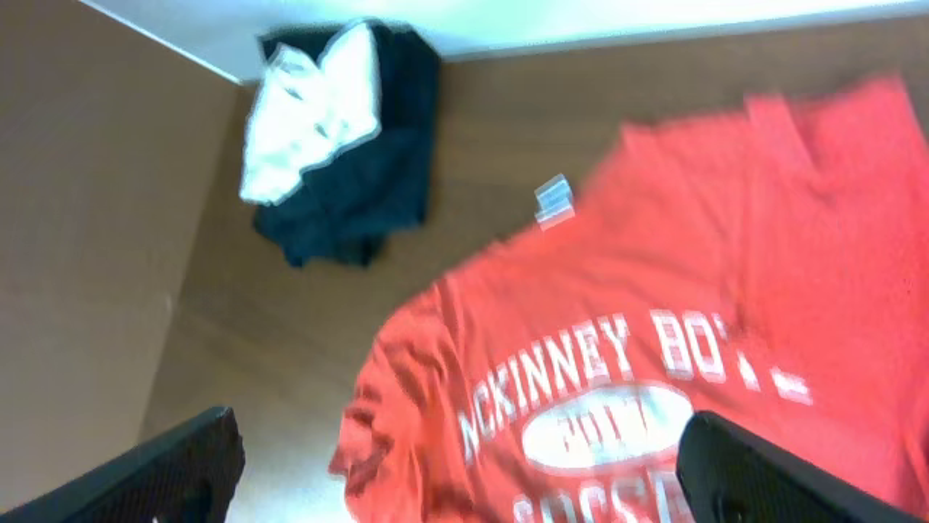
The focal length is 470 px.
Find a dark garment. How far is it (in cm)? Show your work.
Location: (359, 198)
Opposite edges: (315, 256), (435, 54)
Apparent size = √((435 − 315)² + (256 − 54)²) = 235 px
Actual size ≈ 28.6 cm
Depth = focal length × actual size / apparent size = 470 × 28.6 / 235 = 57.2 cm
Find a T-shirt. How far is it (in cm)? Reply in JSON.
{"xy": [720, 295], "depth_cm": 35.5}
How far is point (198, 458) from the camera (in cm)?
7.9
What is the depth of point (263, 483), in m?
0.60
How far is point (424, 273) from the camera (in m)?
0.53
